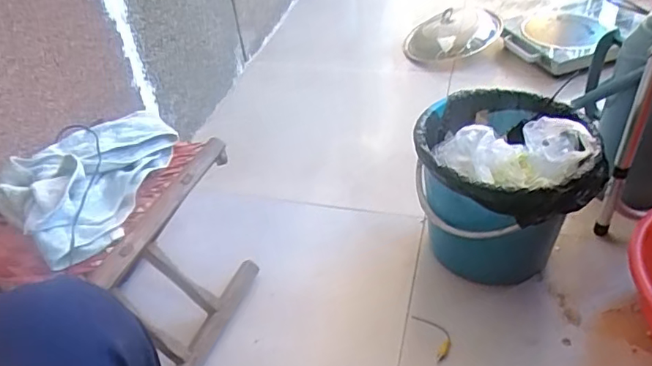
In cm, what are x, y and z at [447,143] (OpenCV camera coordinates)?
(19.5, -6.4, 88.2)

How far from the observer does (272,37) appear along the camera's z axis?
158.0cm

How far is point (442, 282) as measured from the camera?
93.5cm

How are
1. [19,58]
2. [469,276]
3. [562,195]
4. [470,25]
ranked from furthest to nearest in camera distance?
[470,25], [469,276], [19,58], [562,195]

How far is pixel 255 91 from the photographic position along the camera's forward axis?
1.49m

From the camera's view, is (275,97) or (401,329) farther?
(275,97)

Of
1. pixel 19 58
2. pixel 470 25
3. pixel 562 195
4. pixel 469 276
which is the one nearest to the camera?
pixel 562 195

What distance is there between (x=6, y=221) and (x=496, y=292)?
0.75 meters

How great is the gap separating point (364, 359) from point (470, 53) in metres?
0.87

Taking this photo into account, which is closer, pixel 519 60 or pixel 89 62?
pixel 89 62

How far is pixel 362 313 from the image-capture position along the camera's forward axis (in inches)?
36.24

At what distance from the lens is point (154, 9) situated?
3.576 feet

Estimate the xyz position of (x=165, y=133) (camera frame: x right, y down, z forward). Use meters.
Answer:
(-0.231, -0.071, 0.792)

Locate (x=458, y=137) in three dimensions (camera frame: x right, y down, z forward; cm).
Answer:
(20.7, -7.1, 86.1)

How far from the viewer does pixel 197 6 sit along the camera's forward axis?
3.926ft

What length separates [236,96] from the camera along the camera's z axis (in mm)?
1435

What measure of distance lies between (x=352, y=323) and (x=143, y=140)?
17.41 inches

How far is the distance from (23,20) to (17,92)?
0.356ft

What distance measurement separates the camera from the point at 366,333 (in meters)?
0.90

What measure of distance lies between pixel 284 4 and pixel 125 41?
2.070 feet

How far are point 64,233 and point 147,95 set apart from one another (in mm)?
564

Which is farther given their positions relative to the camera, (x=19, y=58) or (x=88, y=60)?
(x=88, y=60)

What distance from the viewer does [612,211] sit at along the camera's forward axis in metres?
0.95
